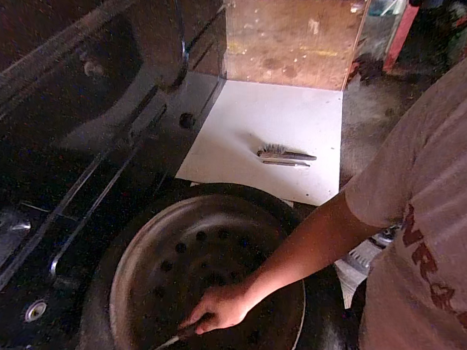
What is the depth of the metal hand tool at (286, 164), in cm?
87.5
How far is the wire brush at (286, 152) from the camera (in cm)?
88.8
